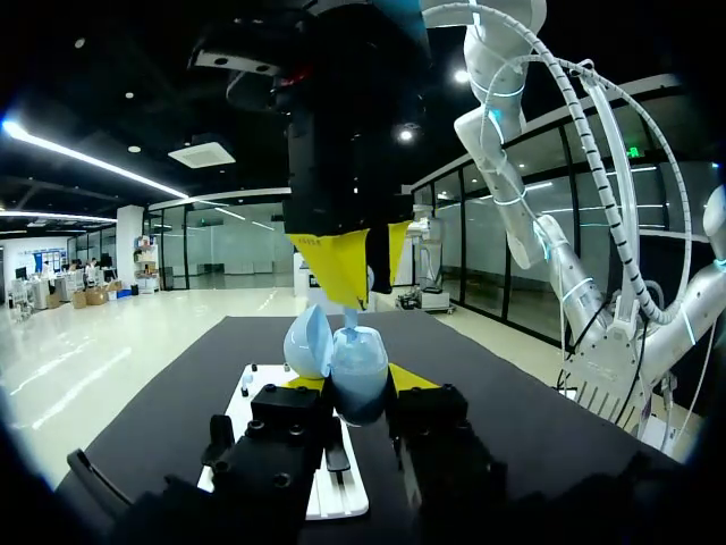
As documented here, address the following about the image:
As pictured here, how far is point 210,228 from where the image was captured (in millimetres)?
4630

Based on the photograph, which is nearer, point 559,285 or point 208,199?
point 559,285

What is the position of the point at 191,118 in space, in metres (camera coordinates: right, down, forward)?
(-2.324, -2.088, 1.979)

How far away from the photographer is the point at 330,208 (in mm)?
81

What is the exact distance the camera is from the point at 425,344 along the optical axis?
1.724ft

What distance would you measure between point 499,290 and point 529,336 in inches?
33.16

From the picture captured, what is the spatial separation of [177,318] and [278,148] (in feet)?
10.032

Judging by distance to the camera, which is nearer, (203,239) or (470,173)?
(470,173)

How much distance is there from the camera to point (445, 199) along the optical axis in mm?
3945

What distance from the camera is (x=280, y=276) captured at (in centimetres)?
481.3

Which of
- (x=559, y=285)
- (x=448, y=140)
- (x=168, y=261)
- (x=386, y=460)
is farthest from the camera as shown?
(x=168, y=261)

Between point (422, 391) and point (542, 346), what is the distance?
2.513 meters

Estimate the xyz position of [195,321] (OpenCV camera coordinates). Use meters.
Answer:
(-2.208, 0.585, 2.472)

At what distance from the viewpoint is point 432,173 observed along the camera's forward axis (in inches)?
161.96

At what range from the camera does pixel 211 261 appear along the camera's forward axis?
4.640m

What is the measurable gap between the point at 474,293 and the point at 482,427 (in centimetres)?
339.7

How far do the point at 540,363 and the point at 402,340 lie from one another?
172.6 cm

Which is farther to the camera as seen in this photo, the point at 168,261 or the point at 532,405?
the point at 168,261

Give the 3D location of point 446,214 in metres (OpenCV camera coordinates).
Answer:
(1.387, -1.090, 3.914)

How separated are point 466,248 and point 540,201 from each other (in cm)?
140.8

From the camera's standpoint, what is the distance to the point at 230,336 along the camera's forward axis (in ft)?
1.833

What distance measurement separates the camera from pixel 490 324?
2.644m

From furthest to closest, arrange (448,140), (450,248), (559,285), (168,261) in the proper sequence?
(168,261) > (450,248) > (448,140) > (559,285)
